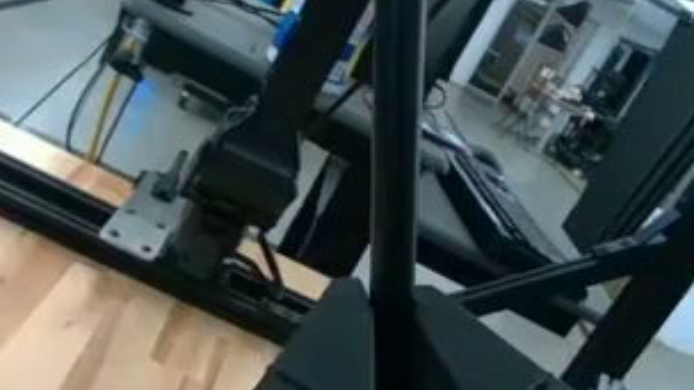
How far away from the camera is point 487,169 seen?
4.060 ft

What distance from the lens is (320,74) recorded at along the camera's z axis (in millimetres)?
572

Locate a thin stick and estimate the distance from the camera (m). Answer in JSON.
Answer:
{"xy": [389, 42], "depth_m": 0.089}

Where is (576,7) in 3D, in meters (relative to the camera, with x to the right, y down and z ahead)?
(1.383, -1.134, 4.489)

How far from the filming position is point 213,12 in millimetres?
1020

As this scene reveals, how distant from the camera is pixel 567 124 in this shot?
457.3cm

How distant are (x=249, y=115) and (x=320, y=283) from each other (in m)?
0.261

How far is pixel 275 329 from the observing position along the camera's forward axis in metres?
0.642

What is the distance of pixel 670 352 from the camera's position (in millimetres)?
3855

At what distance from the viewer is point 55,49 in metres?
3.566

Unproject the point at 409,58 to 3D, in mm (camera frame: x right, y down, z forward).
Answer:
(7, -17, 89)

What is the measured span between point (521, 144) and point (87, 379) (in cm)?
430.9

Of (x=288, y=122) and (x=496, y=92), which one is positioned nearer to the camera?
(x=288, y=122)

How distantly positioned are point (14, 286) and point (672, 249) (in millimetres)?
518

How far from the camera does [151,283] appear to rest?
62.6 centimetres

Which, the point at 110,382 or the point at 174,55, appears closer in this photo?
the point at 110,382

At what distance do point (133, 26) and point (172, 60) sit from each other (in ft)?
0.223

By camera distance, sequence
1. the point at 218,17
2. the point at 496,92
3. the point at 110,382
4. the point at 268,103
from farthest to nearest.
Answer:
the point at 496,92
the point at 218,17
the point at 268,103
the point at 110,382
